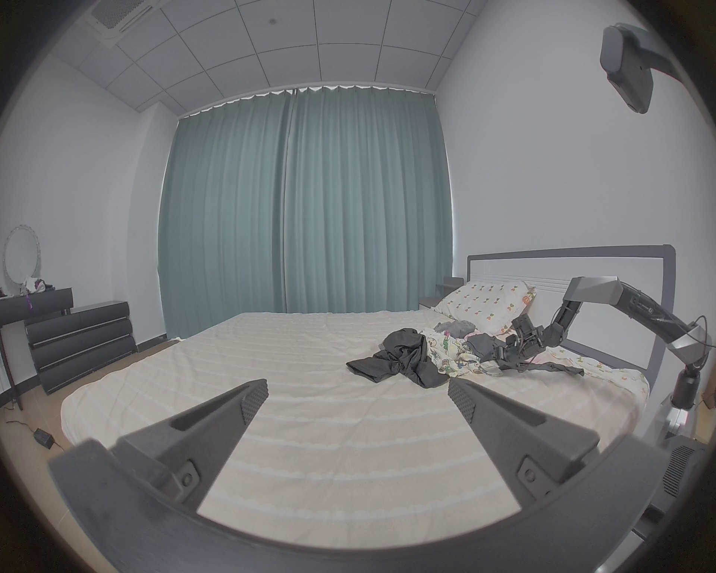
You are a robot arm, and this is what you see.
The vector from the surface at (514,153) to the surface at (285,247) has a length of 1.96 metres.
In this image, the depth of the surface at (293,217) is roughly 1.71 metres.
Between the surface at (417,433) and the surface at (405,297), the distance is 1.55 metres.
